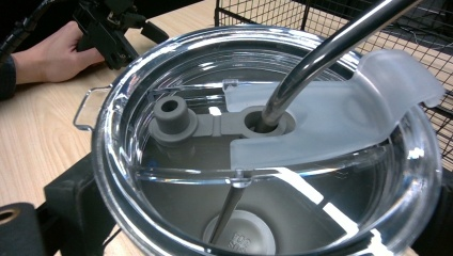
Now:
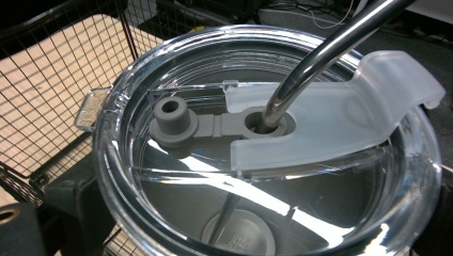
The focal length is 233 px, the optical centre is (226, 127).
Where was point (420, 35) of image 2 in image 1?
out of view
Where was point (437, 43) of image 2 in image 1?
out of view
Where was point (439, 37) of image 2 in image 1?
out of view
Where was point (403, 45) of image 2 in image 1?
out of view
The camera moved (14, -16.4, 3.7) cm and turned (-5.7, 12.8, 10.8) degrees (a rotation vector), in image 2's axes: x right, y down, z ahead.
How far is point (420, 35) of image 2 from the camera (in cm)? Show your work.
Same point in image 1: out of view, so can't triangulate
Depth by eye ≈ 166.3 cm
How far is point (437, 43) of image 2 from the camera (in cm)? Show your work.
Same point in image 1: out of view, so can't triangulate
Depth by eye ≈ 161.0 cm
